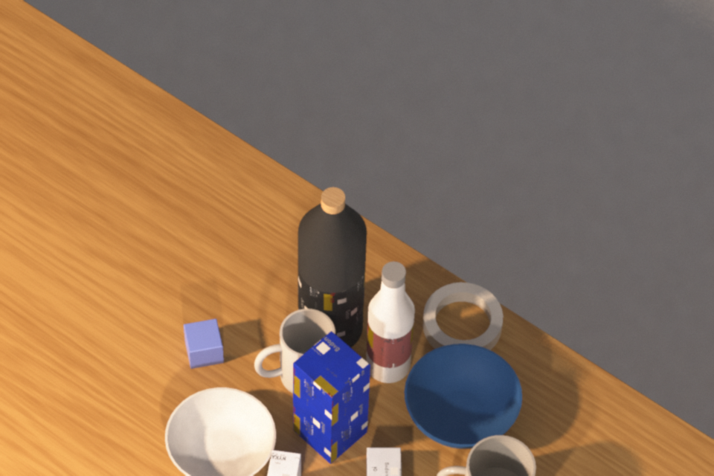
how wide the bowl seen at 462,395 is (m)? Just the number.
0.15
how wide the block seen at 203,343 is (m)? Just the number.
0.05
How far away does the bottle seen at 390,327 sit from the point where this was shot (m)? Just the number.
3.04
